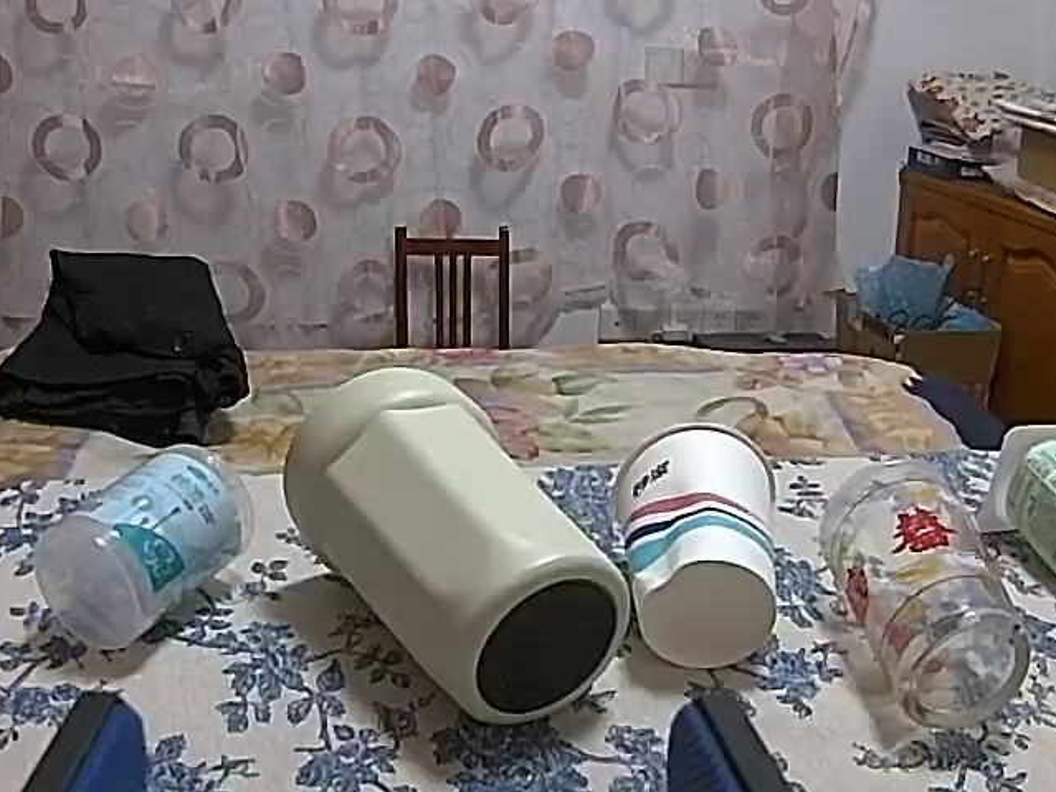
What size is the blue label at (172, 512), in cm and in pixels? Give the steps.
True size ≈ 4.9 cm
Edges: (140, 470), (215, 569)
Size in pixels = sqrt((215 - 140)^2 + (569 - 470)^2) = 124 px
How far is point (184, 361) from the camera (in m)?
1.246
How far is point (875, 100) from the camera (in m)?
2.084
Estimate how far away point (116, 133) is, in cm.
201.6
